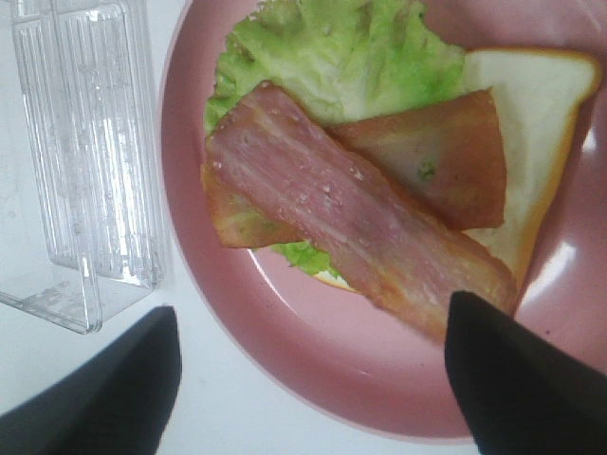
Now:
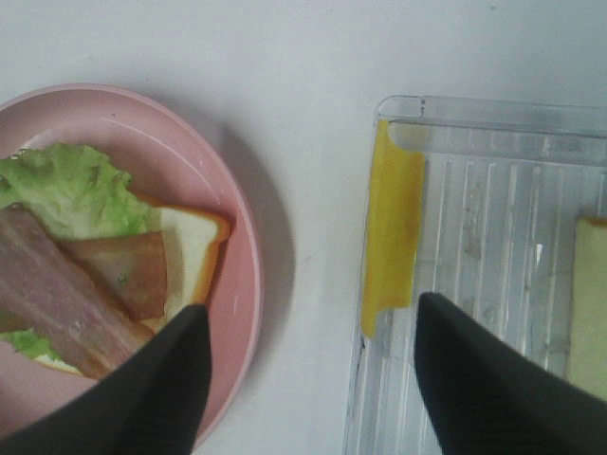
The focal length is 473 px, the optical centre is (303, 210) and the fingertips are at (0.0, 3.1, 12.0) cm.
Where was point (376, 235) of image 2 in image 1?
out of view
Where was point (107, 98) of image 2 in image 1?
out of view
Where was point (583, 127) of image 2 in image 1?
out of view
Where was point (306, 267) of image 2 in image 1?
out of view
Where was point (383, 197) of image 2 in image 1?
out of view
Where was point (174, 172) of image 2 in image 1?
[483, 1]
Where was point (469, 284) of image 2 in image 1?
out of view
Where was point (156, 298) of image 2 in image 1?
[488, 196]
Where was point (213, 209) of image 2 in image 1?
[563, 47]
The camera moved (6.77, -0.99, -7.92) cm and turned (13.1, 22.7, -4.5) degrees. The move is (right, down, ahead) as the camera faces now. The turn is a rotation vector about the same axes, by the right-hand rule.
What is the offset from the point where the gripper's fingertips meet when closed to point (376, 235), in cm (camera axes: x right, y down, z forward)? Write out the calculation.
In image 1: out of view, so can't triangulate
Estimated depth ~ 19.7 cm
Right of the camera = (x - centre x) * depth / focal length = (376 - 303) * 19.7 / 473 = 3.0 cm
Down from the camera = (y - centre y) * depth / focal length = (235 - 210) * 19.7 / 473 = 1.0 cm
Offset = (right, down, depth) - fingertips = (3.0, 1.0, 19.7) - (0.0, 3.1, 12.0) = (3.0, -2.1, 7.7) cm
Is that point where the fingertips would close? no
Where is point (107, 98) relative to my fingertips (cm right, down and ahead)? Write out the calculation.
In image 1: out of view, so can't triangulate
Estimated depth ~ 25.3 cm
Right of the camera = (x - centre x) * depth / focal length = (107 - 303) * 25.3 / 473 = -10.5 cm
Down from the camera = (y - centre y) * depth / focal length = (98 - 210) * 25.3 / 473 = -6.0 cm
Offset = (right, down, depth) - fingertips = (-10.5, -6.0, 25.3) - (0.0, 3.1, 12.0) = (-10.5, -9.1, 13.3) cm
Is that point where the fingertips would close? no
